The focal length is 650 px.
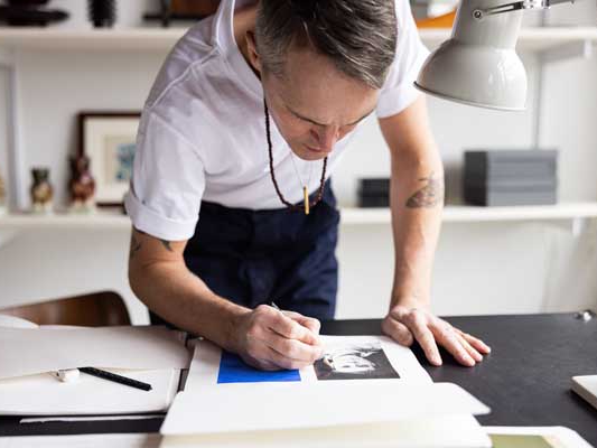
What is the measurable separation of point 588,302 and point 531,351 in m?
1.76

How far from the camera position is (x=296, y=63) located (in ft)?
2.77

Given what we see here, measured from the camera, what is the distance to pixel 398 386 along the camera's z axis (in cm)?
75

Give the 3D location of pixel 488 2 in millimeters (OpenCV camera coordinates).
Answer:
(228, -264, 776)

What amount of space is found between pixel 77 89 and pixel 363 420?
5.92ft

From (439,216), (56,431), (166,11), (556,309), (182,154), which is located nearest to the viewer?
(56,431)

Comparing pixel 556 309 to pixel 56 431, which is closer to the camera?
pixel 56 431

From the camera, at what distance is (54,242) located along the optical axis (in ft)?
7.30

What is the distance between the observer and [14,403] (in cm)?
78

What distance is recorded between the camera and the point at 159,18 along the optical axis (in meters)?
2.11

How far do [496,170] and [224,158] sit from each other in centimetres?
121

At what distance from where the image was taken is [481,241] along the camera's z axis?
7.96 feet

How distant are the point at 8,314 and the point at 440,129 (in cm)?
156

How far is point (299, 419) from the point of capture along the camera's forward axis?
2.19 ft

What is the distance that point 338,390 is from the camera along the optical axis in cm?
75

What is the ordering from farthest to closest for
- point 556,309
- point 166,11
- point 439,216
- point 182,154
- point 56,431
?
point 556,309, point 166,11, point 439,216, point 182,154, point 56,431

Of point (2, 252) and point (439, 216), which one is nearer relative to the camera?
point (439, 216)

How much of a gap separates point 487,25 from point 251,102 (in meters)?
0.47

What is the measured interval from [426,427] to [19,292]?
1907mm

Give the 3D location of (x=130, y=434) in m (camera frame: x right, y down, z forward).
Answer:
(-0.19, 0.23, 0.71)

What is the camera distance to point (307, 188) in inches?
53.1

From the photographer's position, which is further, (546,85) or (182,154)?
(546,85)

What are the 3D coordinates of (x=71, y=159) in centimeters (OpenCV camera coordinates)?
(-71, -20, 201)
